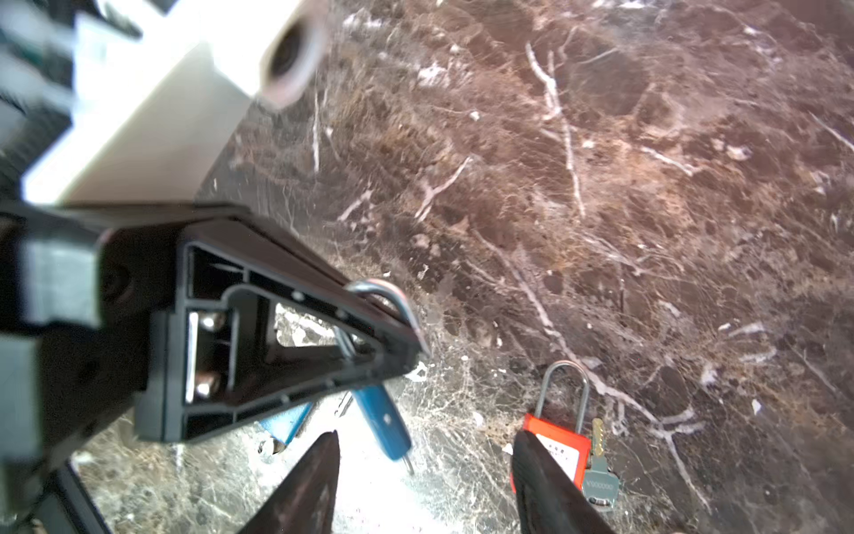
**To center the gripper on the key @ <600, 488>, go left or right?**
right

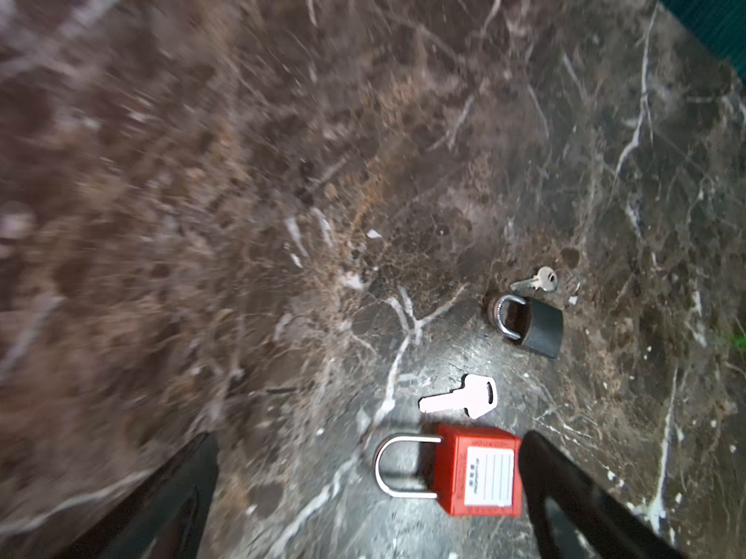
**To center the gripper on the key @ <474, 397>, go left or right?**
right

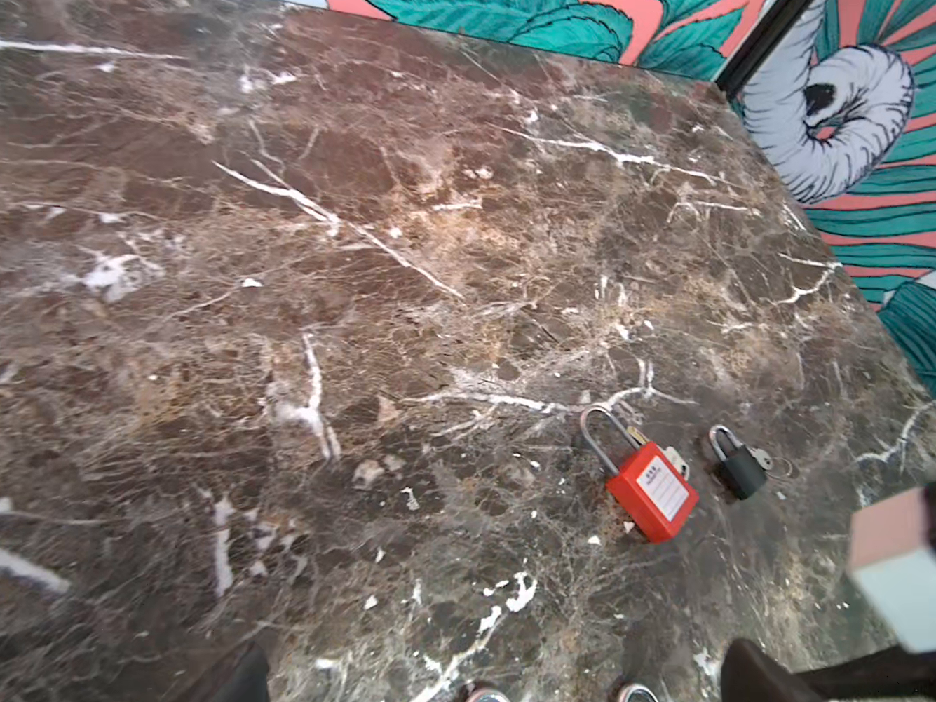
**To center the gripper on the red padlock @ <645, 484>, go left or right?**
right

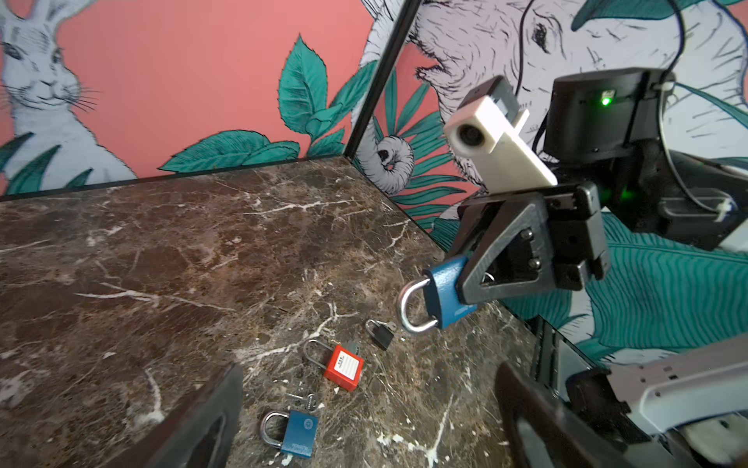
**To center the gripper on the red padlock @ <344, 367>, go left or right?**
left

